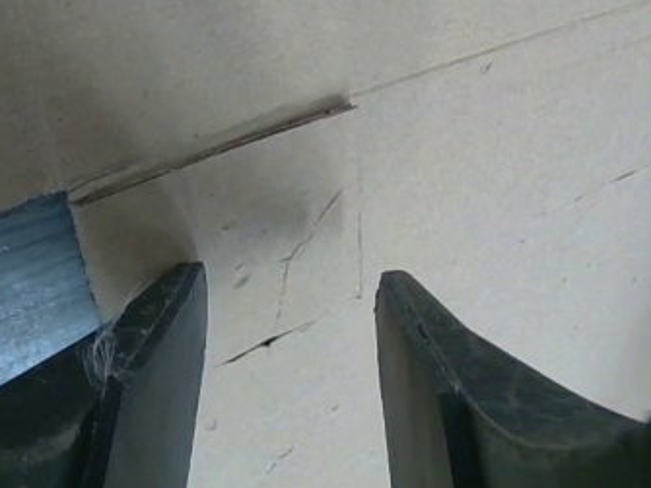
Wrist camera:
**Question:** How far off is the surface at (444, 0) from the surface at (362, 477)? (Unit: inches) Reply in plain English.
**Answer:** Estimated: 6.4 in.

**Question:** camera to the surface at (362, 477) distance pls
(Unit: inches) Reply in plain English.
**Answer:** It's about 10.0 in away.

**Question:** Out of the surface at (358, 129) and the surface at (168, 104), which one is the farther away? Reply in plain English.
**Answer:** It would be the surface at (358, 129).

**Question:** does the camera sit more than 6 in from the surface at (630, 230)
Reply YES or NO.
**Answer:** YES.

